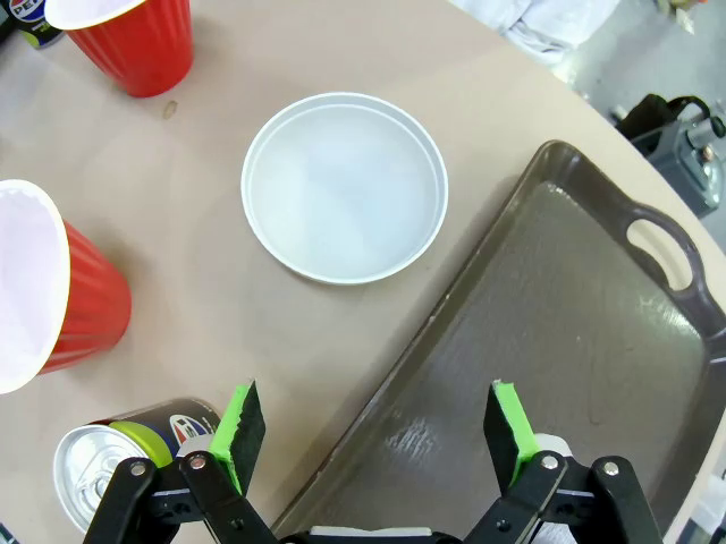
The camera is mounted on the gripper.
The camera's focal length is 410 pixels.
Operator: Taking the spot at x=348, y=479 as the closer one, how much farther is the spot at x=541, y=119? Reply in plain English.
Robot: Around 6.5 centimeters, I think.
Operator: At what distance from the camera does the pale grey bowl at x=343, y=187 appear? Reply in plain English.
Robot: About 26.3 centimeters.
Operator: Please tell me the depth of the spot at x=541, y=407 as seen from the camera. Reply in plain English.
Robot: 25.6 centimeters.
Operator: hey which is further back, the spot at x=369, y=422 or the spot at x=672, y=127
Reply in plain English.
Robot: Looks like the spot at x=672, y=127.
